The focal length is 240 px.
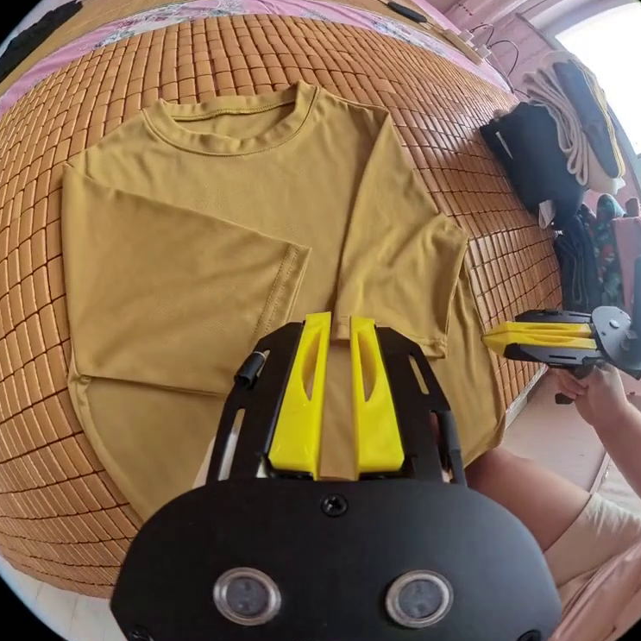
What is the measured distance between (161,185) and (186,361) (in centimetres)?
18.3

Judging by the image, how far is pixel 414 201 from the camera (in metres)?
0.300

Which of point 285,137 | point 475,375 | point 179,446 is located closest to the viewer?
point 179,446

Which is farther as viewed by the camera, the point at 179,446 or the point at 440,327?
the point at 440,327

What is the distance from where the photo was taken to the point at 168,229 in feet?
0.677

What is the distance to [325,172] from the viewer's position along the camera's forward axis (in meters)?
0.263

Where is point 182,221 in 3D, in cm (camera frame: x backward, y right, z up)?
(-21.1, -14.0, 9.7)

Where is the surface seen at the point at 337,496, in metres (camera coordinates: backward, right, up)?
(-0.049, 0.003, -0.042)

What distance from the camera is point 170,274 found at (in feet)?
0.675

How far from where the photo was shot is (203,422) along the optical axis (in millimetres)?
203

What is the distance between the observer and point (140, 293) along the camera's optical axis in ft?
0.641

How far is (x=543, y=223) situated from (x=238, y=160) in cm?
67.4

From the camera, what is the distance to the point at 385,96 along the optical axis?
30.2 cm

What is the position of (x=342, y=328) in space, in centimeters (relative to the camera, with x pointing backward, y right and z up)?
(-24.8, 2.3, -0.8)

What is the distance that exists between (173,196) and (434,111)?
49.3cm

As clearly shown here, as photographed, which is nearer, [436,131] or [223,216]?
[223,216]

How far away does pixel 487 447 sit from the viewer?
345mm

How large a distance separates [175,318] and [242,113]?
0.258 meters

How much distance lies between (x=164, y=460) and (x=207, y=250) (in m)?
0.208

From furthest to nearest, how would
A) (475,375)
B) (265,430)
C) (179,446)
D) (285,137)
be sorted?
(475,375) → (285,137) → (179,446) → (265,430)

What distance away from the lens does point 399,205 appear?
29.1 centimetres

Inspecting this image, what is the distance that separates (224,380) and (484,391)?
0.363 meters
